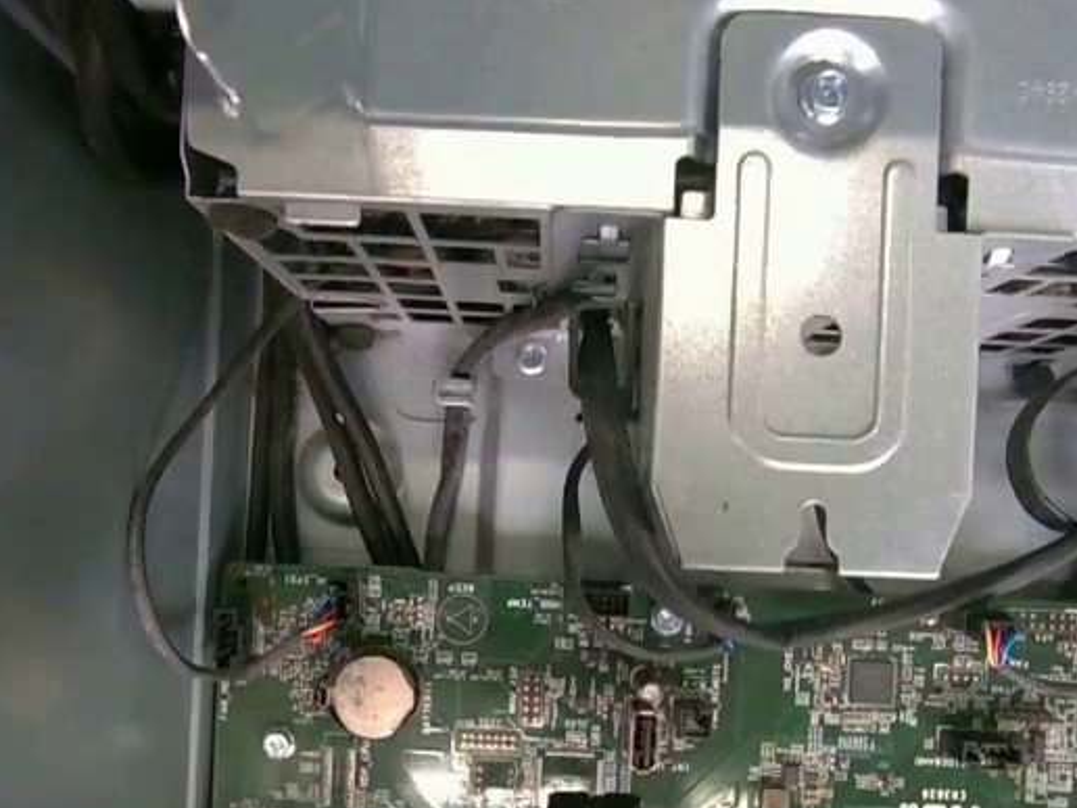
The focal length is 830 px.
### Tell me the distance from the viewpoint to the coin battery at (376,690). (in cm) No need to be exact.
20 cm

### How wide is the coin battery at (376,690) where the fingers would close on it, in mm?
22 mm

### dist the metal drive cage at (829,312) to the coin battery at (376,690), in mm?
133 mm

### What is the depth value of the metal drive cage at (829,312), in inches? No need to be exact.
5 in

